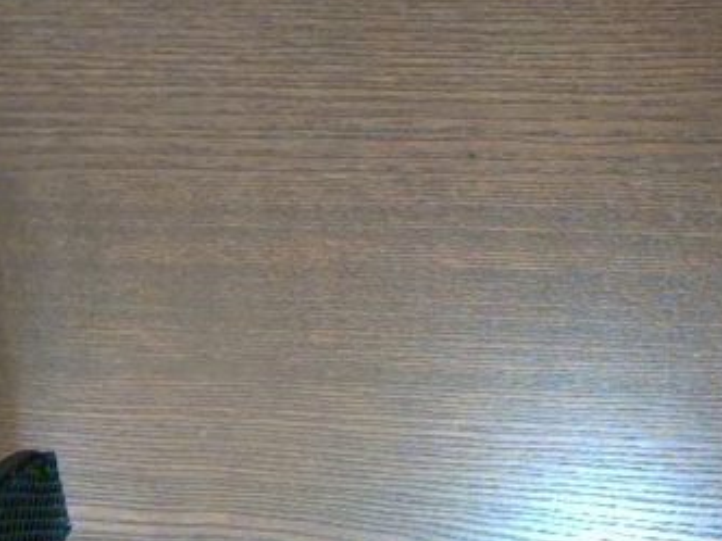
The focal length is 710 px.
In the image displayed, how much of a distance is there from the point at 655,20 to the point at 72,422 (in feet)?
0.922

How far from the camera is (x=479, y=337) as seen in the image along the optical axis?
0.912 ft

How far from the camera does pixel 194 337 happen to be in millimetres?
291

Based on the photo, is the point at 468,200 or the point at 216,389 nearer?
the point at 468,200

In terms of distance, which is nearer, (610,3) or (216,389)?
(610,3)

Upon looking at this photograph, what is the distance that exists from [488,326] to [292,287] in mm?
79

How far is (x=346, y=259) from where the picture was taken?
27.8 cm

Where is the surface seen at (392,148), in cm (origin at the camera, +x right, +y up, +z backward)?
(1.2, 4.7, -26.8)

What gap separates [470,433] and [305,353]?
74mm

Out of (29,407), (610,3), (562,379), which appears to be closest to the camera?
(610,3)

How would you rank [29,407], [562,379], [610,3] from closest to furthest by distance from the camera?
[610,3], [562,379], [29,407]

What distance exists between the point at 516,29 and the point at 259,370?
167 mm

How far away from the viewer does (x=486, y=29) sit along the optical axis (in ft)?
0.840

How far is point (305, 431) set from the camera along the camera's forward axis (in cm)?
29.3

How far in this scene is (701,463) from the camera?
0.278 metres

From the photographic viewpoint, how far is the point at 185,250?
0.933ft

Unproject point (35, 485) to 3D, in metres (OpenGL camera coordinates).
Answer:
(-0.041, -0.027, -0.092)

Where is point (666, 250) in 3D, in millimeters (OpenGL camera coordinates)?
(117, 8, -264)

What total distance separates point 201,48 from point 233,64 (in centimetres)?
1.4

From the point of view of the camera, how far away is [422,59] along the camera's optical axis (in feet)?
0.855

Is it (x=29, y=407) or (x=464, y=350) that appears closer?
(x=464, y=350)

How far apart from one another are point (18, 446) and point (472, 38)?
9.89 inches

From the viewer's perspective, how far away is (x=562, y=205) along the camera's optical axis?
0.870ft
